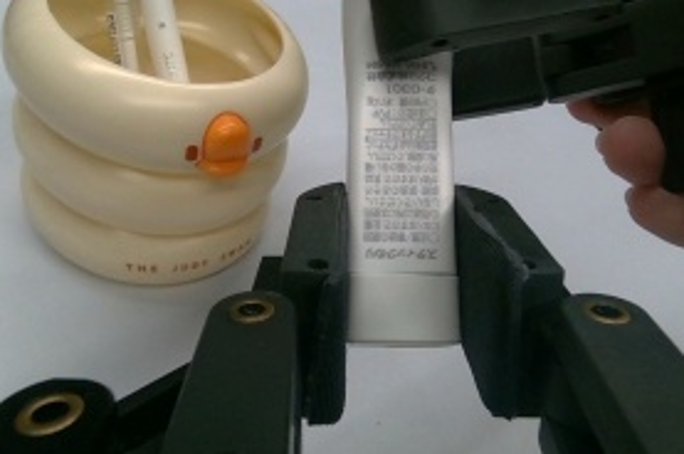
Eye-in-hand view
Query: A speaker who always confuses left and right asks for 'the right one' of the white tube and the orange beak in this picture. Which do they actually want, the white tube or the orange beak?
Result: the orange beak
Query: Looking at a see-through print of this image from the printed side, is the white tube to the left or right of the orange beak?
Result: right
